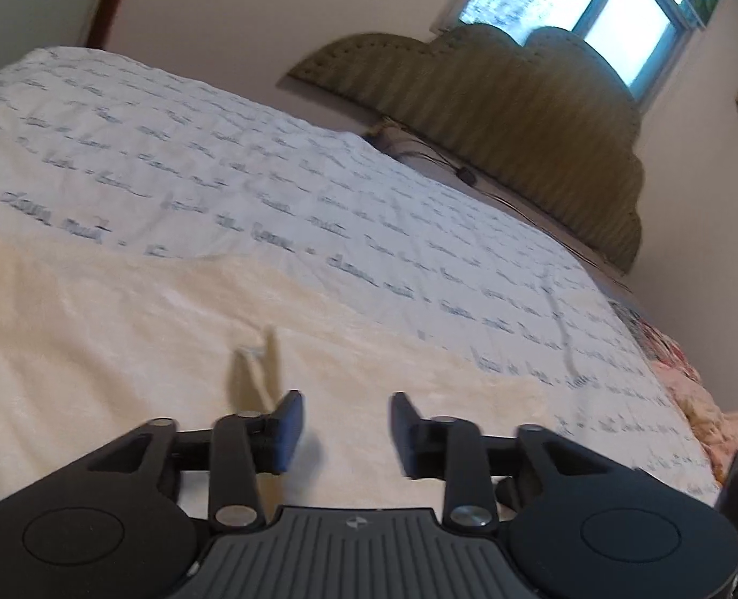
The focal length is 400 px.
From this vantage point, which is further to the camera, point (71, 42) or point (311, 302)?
point (71, 42)

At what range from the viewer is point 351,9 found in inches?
46.28

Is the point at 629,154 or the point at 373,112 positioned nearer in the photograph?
the point at 373,112

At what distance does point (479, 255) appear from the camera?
1.907 ft

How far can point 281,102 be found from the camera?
1346 mm

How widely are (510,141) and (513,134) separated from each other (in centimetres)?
3.5

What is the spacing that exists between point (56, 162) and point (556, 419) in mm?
511

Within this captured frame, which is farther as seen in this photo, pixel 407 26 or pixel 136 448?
pixel 407 26

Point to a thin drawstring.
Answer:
(259,371)

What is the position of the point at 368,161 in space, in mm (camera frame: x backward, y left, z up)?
(-673, 0, 239)

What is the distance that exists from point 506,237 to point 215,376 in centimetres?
68.0

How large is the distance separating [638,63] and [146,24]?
2.282m

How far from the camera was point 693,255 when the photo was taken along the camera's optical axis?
1.848 m

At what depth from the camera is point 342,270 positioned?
1.160 feet

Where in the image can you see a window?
[602,7]

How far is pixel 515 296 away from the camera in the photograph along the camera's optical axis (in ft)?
1.775

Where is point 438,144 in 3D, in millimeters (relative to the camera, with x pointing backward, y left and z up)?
(-1509, -277, 615)

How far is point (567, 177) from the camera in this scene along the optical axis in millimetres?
1718

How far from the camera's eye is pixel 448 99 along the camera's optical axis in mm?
1400
